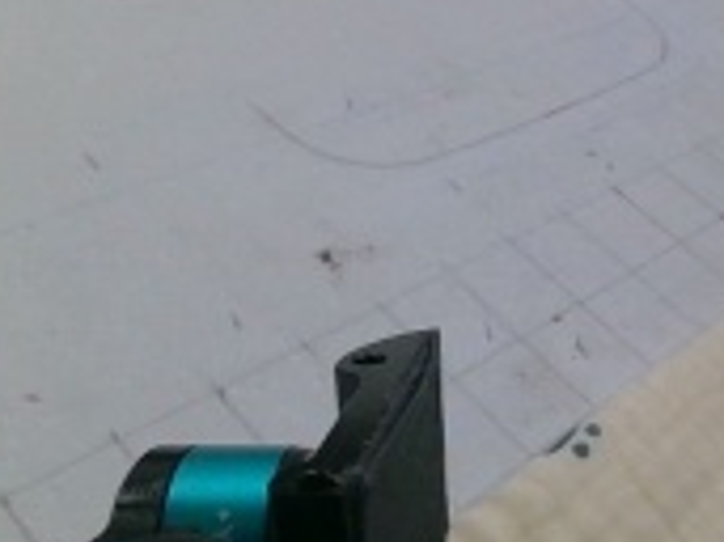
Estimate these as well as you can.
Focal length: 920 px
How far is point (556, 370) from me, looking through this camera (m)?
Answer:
0.193m
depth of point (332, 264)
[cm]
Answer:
21.0cm
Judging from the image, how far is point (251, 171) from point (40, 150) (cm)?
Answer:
4.5cm
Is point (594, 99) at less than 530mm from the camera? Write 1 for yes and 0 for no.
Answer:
1
